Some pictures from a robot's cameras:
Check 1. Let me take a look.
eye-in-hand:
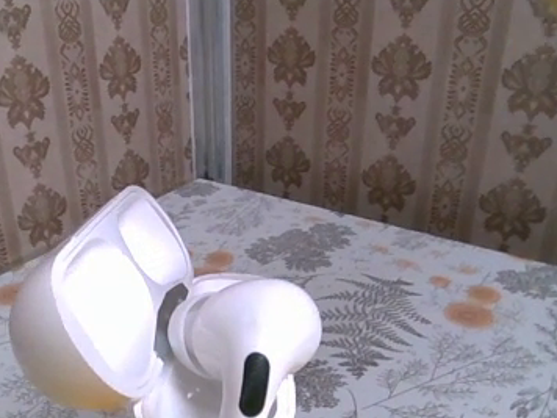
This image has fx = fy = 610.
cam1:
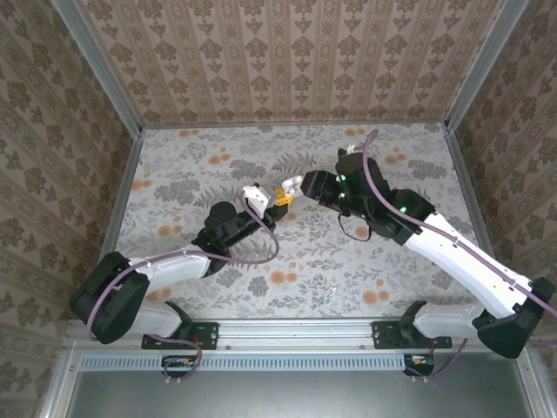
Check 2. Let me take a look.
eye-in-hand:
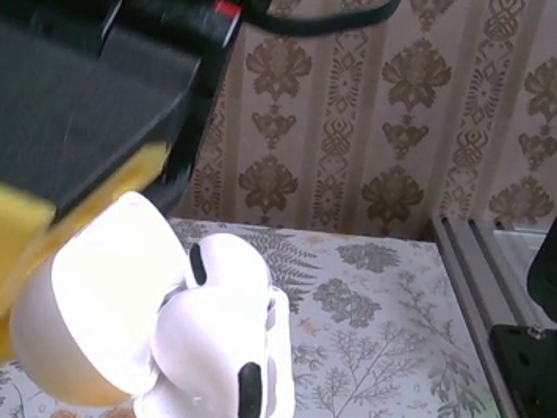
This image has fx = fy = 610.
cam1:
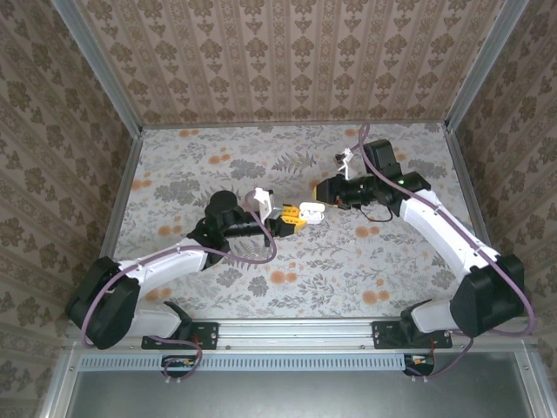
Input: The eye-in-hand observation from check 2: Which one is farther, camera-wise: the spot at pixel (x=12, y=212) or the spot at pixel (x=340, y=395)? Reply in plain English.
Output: In terms of distance to the camera, between the spot at pixel (x=12, y=212) and the spot at pixel (x=340, y=395) the larger belongs to the spot at pixel (x=340, y=395).
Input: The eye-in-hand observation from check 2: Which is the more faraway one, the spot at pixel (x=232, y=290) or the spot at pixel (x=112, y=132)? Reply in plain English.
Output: Depth comparison of the spot at pixel (x=232, y=290) and the spot at pixel (x=112, y=132): the farther is the spot at pixel (x=112, y=132).
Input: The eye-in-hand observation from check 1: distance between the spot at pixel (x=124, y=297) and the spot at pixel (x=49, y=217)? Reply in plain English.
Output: Straight-line distance, the spot at pixel (x=124, y=297) to the spot at pixel (x=49, y=217): 62.4 cm.
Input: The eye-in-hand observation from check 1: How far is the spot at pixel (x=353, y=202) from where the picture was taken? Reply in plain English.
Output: The distance from the camera to the spot at pixel (x=353, y=202) comes out to 79.9 cm.
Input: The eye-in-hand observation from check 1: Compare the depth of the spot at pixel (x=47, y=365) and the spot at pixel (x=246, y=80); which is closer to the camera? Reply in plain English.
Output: Comparing the spot at pixel (x=47, y=365) and the spot at pixel (x=246, y=80), the smaller distance from the camera belongs to the spot at pixel (x=47, y=365).
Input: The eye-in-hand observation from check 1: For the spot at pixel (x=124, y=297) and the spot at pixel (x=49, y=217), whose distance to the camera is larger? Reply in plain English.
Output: Of the spot at pixel (x=124, y=297) and the spot at pixel (x=49, y=217), the more remote from the camera is the spot at pixel (x=49, y=217).
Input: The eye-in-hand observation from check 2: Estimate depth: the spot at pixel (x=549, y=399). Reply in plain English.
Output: Looking through the camera, the spot at pixel (x=549, y=399) is about 42.5 cm away.
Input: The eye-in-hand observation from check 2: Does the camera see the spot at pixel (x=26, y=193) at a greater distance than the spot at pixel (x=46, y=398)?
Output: No
